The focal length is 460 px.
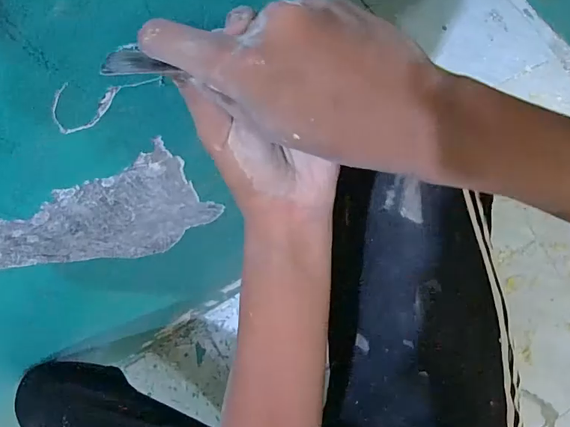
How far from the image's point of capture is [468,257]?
375 millimetres

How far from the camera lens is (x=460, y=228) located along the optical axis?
383mm

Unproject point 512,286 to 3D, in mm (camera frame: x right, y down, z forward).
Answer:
(396, 123, 730)

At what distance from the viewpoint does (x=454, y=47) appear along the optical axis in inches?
34.51

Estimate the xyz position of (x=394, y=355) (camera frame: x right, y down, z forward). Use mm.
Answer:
(93, 122, 374)

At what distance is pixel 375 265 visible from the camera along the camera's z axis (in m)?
0.392

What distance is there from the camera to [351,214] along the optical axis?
411 mm

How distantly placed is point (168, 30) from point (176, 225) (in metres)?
0.285

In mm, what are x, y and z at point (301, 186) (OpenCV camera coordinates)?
(9, -15, 264)

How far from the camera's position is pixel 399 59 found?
19.5cm

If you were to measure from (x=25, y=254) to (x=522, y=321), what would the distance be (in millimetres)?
747

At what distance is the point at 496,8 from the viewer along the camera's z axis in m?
0.887

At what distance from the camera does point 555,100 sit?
2.663ft

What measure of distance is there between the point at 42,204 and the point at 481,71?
0.836m

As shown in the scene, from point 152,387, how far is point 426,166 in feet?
2.504

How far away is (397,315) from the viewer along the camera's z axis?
14.84 inches
